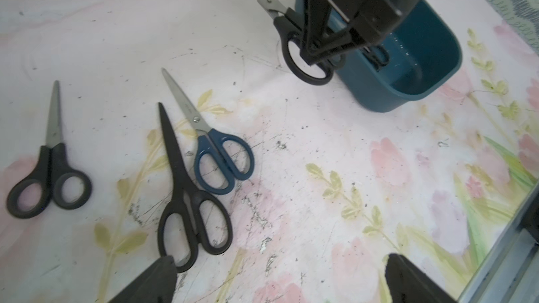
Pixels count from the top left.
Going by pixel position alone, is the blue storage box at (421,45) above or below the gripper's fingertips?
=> above
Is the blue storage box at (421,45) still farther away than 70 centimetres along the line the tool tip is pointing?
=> no
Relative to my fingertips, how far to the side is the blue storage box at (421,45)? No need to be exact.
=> right by 0.23 metres
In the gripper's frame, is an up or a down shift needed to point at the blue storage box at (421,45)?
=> up
